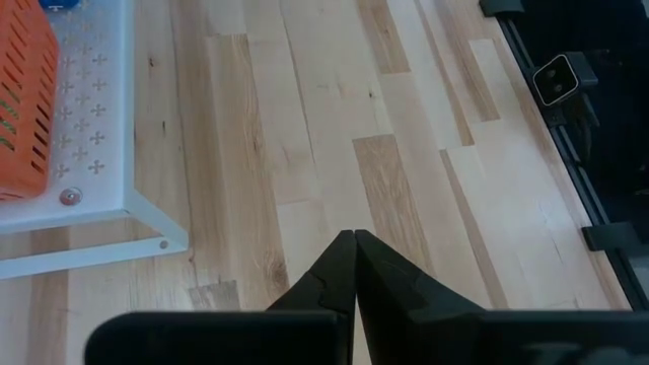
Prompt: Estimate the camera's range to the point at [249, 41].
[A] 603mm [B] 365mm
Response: B

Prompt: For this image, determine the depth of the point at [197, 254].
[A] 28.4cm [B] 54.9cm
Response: A

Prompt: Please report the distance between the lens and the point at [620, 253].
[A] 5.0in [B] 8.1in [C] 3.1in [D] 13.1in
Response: D

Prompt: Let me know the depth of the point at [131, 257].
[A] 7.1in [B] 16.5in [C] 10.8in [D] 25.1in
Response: C

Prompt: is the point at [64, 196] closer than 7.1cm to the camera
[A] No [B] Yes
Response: A

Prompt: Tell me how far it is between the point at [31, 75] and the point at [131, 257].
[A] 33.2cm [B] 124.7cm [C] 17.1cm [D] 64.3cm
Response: C

